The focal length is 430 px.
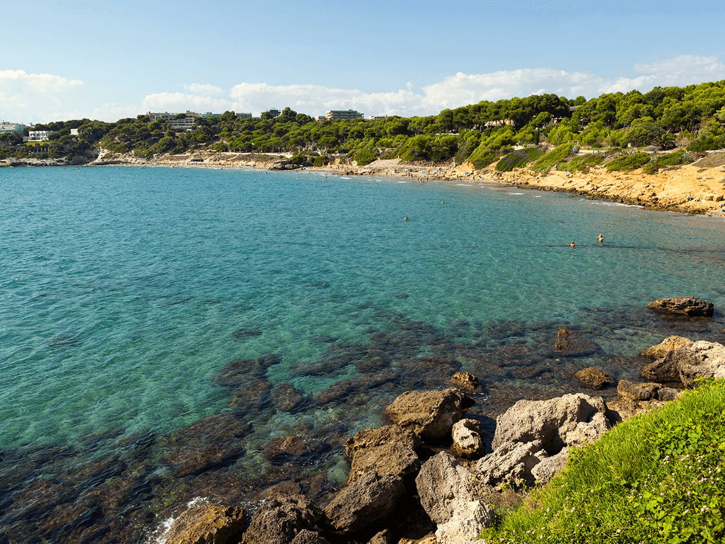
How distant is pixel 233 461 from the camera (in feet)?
48.5

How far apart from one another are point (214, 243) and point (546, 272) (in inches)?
1383

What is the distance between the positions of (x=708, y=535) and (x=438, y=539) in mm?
5818

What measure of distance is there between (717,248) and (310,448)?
49.0 m

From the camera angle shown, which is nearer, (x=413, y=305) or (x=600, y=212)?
(x=413, y=305)

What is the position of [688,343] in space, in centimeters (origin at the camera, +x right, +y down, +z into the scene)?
(1562, 343, 2045)

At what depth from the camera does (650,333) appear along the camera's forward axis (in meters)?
24.7

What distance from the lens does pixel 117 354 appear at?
72.2 ft

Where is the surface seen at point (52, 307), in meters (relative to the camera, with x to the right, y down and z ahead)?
(-20.39, 2.34, 28.09)

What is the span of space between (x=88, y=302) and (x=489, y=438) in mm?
27135

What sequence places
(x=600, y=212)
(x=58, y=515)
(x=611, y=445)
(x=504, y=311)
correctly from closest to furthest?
(x=611, y=445), (x=58, y=515), (x=504, y=311), (x=600, y=212)

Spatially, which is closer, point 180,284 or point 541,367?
point 541,367

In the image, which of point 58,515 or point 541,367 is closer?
point 58,515

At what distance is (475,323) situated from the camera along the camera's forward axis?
86.2ft

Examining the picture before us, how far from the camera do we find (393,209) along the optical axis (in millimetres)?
77625

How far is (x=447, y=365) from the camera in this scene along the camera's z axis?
70.3 feet

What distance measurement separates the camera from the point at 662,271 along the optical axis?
36750mm

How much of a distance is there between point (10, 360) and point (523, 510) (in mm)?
24054

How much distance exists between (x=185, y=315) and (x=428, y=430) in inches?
699

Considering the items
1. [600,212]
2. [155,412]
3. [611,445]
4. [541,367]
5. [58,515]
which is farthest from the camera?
[600,212]

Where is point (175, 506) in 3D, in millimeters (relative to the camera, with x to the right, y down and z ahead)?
(-5669, 7093, 12922)

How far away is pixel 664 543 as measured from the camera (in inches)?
276

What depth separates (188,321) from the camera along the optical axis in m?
26.1
